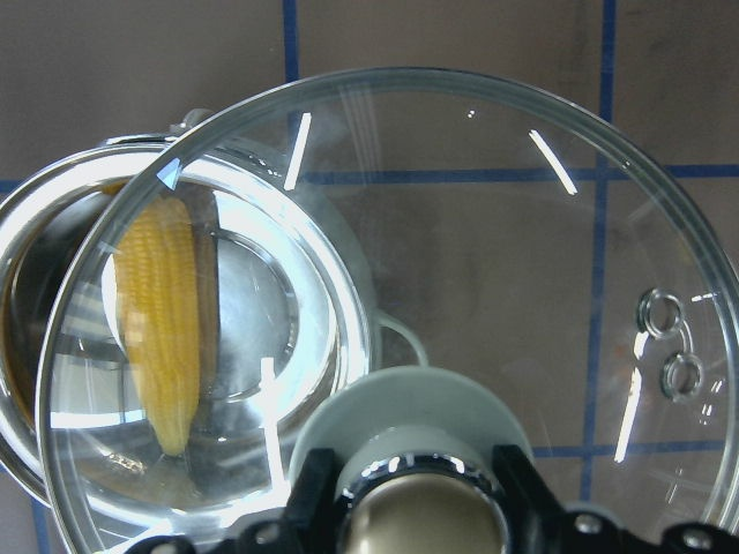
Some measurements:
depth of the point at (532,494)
about 12.5 cm
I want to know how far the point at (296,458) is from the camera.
about 14.0 cm
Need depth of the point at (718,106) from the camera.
about 41.7 cm
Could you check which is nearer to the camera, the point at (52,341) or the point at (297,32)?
the point at (52,341)
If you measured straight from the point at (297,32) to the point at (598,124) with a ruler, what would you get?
about 30.6 cm
